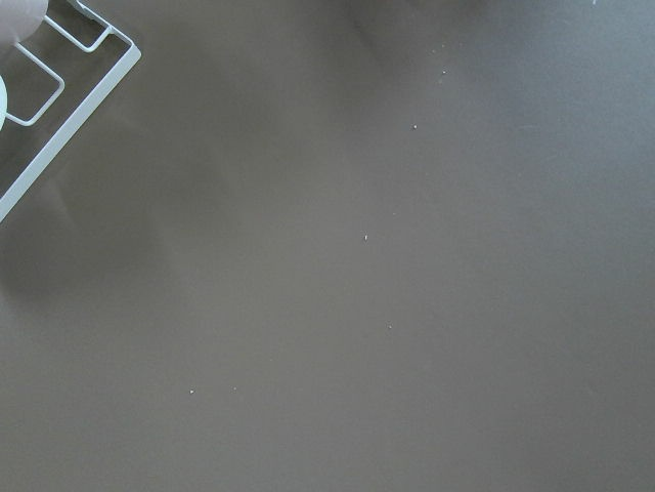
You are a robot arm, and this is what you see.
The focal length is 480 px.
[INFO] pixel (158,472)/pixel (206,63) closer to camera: pixel (158,472)
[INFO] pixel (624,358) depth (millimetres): 320
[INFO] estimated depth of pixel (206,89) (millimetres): 364
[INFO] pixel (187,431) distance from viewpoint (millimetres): 323
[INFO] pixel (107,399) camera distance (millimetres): 329
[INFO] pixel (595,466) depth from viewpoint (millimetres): 310
